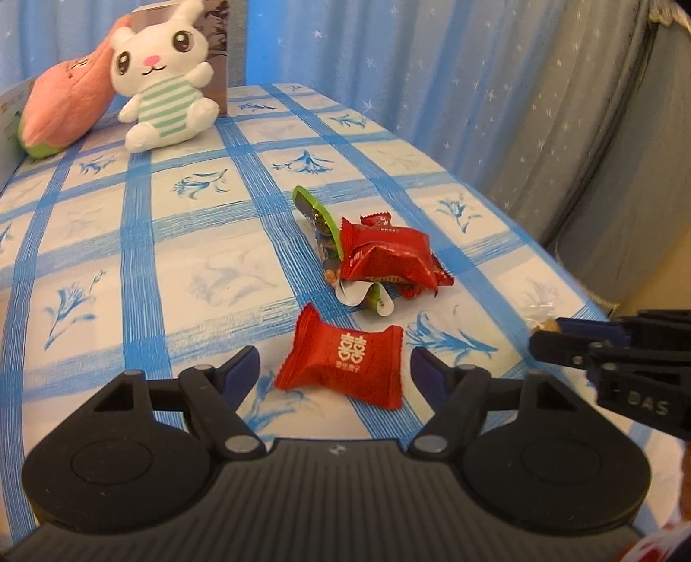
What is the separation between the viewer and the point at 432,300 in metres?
0.224

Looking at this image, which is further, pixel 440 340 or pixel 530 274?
pixel 530 274

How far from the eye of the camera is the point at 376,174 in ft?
1.088

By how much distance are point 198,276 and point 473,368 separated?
0.182m

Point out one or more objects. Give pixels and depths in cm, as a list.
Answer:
- red wrapped candy [343,357]: 15.6 cm
- green-edged packet [318,216]: 22.4 cm

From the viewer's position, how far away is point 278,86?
56.2cm

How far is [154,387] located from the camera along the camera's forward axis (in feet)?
0.272

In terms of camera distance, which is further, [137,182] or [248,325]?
[137,182]

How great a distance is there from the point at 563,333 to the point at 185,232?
0.273m

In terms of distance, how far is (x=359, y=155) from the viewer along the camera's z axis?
1.172ft

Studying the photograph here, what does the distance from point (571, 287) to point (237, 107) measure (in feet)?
1.665

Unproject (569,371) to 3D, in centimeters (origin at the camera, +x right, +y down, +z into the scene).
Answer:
(17.6, 7.4, 19.0)

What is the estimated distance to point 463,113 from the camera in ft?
2.451

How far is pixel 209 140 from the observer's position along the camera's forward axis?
1.145 ft

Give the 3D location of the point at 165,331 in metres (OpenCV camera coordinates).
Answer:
(-0.105, 0.035, 0.176)

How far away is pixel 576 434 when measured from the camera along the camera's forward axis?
0.169 ft

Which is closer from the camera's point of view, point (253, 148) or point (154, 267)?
point (154, 267)

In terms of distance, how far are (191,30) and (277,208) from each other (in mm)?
254
